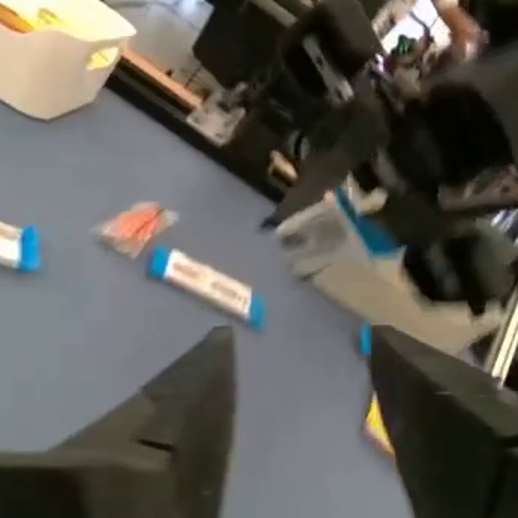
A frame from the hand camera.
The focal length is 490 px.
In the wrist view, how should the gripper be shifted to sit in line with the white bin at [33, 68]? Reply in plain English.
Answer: To face the white bin at [33, 68] head-on, the hand should translate 18.1 centimeters left and 7.5 centimeters up.
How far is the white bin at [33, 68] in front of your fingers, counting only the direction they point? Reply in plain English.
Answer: Along the tool axis, the white bin at [33, 68] sits beyond the tool tip by 30.2 centimeters.
